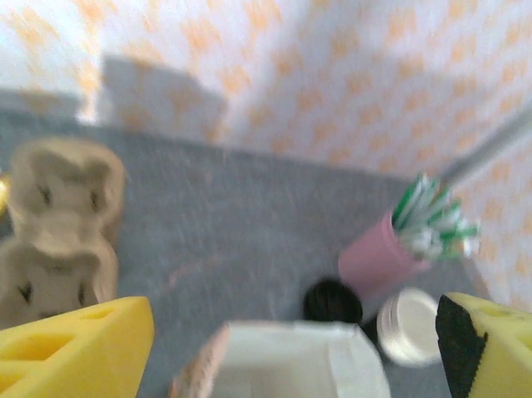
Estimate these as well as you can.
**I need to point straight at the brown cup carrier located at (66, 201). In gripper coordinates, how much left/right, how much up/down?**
left: 25.6 cm; down: 12.5 cm

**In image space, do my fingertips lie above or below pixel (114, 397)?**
above

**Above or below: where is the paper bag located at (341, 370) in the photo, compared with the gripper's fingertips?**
below

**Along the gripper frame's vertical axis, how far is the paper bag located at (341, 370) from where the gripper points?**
down: 21.5 cm

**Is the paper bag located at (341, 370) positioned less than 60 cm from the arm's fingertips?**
yes

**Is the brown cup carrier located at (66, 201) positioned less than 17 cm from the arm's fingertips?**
no

